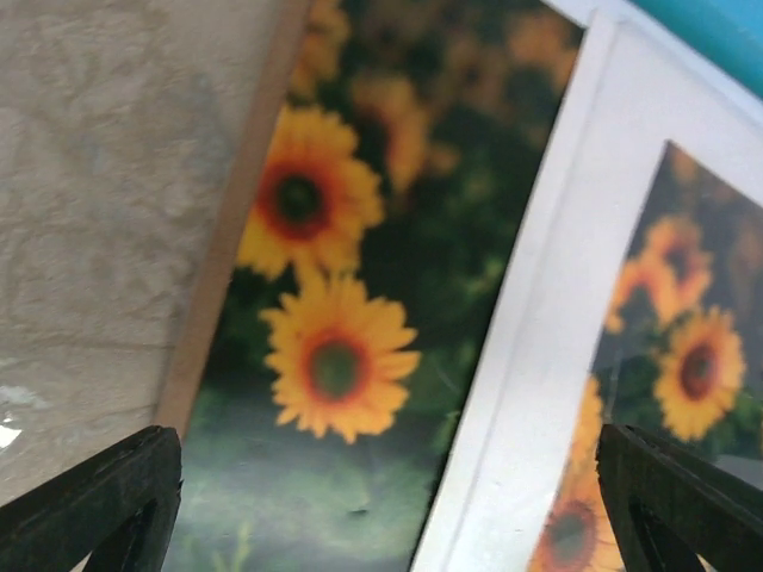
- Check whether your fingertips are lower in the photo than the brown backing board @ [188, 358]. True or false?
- true
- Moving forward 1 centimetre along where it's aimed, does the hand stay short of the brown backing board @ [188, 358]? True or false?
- true
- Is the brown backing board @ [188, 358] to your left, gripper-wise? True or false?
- true
